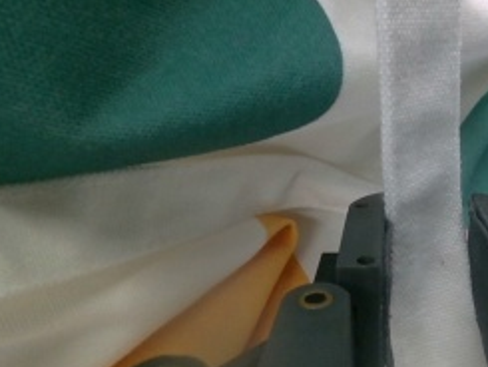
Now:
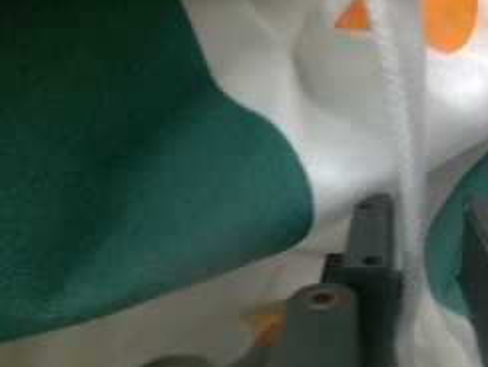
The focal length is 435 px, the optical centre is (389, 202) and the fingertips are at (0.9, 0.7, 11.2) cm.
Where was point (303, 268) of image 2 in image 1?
[324, 176]
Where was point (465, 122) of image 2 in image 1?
out of view
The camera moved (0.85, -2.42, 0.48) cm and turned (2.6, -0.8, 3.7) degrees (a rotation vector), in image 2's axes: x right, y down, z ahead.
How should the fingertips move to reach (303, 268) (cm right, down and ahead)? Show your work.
Same point in image 1: (324, 176)
Lens distortion: small
With the camera's turn undone = (324, 176) rotated by (-2.6, 0.8, -3.7) degrees = (329, 200)
Shift in y = 200 - 268 = -68 px
Pixels from centre = 200 - 202 = -2 px
Depth = (focal length × move down - pixels from centre × move ahead) / shift = (435 × (-2.42) - (-2) × 0.48) / (-68) = (-1052.7 - (-0.96)) / (-68) = -1051.74 / (-68) = 15.5 cm
Right of the camera = (x - centre x) × depth / focal length = (303 - 389) × 15.5 / 435 = -3.1 cm
Down from the camera = (y - centre y) × depth / focal length = (268 - 202) × 15.5 / 435 = 2.4 cm
Offset = (right, down, depth) - fingertips = (-3.1, 2.4, 15.5) - (0.9, 0.7, 11.2) = (-4.0, 1.7, 4.3) cm
Would closing now pinch that exact spot? no
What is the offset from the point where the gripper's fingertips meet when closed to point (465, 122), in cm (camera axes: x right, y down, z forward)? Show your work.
Same point in image 1: out of view, so can't triangulate
Depth by eye ≈ 13.5 cm
Right of the camera = (x - centre x) × depth / focal length = (465 - 389) × 13.5 / 435 = 2.4 cm
Down from the camera = (y - centre y) × depth / focal length = (122 - 202) × 13.5 / 435 = -2.5 cm
Offset = (right, down, depth) - fingertips = (2.4, -2.5, 13.5) - (0.9, 0.7, 11.2) = (1.5, -3.2, 2.3) cm
Would closing now pinch that exact spot? no
